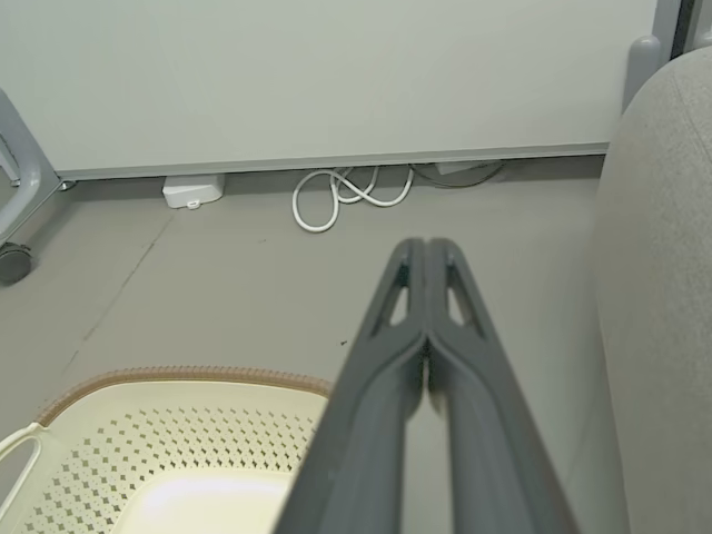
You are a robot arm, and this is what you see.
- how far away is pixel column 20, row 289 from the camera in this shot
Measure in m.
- 0.868 m
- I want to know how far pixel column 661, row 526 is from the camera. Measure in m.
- 0.279 m
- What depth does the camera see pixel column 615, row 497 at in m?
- 0.485 m
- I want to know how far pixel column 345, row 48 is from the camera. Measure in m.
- 0.705 m
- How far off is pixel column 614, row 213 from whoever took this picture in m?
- 0.427 m
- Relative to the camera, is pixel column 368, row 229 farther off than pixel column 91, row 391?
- yes
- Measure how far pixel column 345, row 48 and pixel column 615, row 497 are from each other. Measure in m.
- 0.604 m
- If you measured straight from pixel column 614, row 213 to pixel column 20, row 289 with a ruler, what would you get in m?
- 0.837 m
